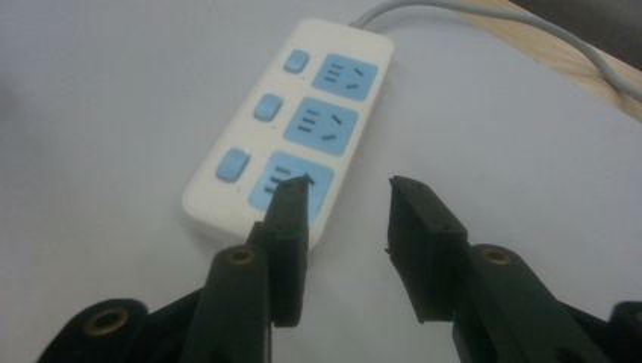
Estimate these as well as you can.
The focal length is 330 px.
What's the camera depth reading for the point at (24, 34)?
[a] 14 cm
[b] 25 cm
[b]
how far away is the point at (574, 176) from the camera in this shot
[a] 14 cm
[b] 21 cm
[b]
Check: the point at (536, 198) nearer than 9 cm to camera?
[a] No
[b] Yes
[a]
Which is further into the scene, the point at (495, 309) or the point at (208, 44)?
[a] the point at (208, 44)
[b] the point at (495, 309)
[a]
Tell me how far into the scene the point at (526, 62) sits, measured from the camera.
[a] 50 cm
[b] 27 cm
[b]
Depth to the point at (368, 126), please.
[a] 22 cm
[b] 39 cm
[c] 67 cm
[a]
